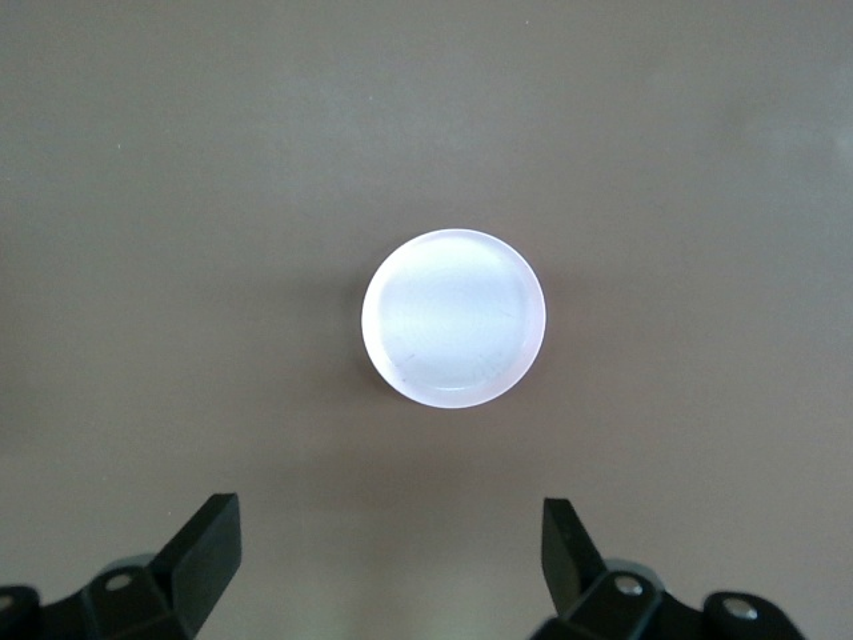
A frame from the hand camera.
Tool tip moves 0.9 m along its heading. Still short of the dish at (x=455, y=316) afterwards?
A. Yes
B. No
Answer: B.
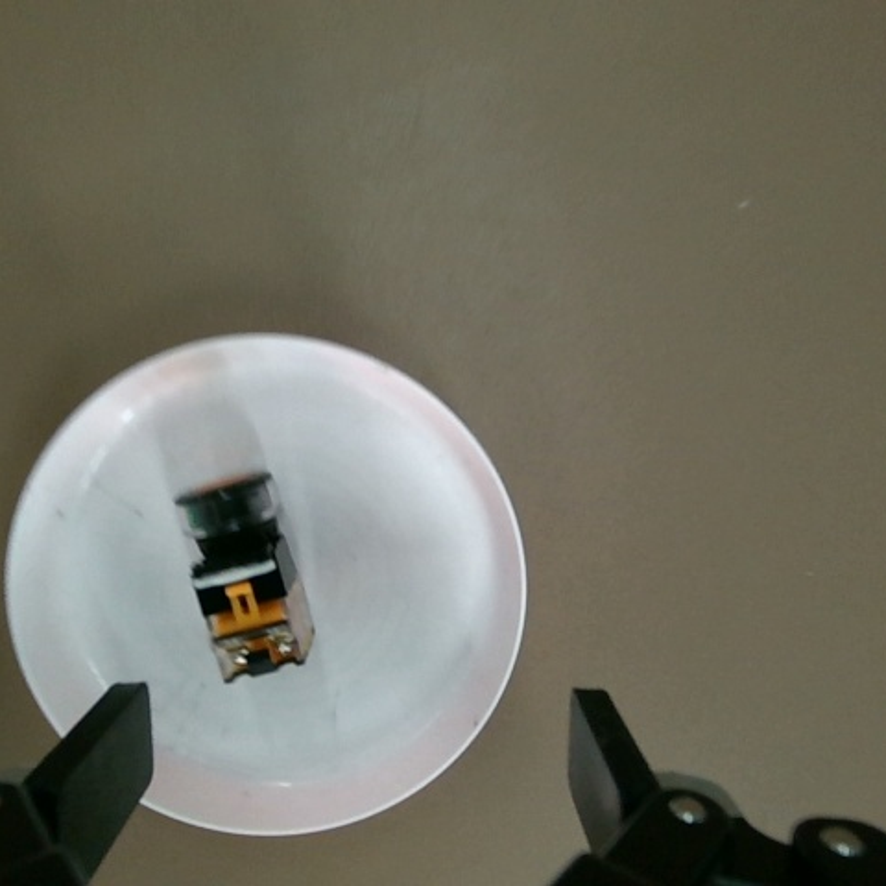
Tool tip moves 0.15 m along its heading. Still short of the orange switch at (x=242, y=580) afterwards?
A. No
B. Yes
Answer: A.
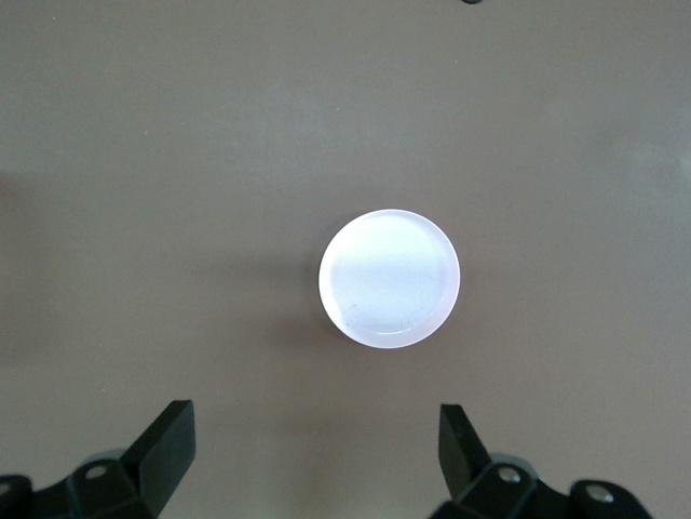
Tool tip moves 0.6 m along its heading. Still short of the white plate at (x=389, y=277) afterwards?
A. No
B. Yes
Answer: A.
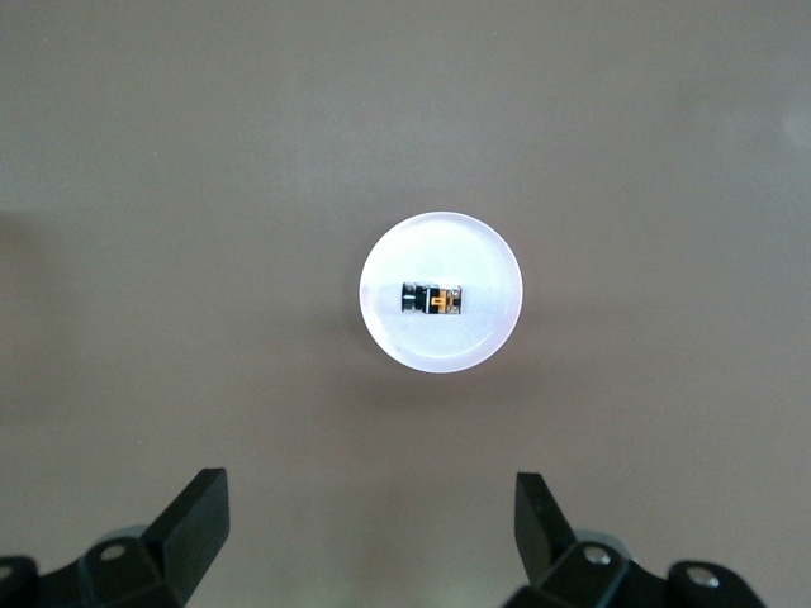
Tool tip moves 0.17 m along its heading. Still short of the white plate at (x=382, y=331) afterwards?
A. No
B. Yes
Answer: B.
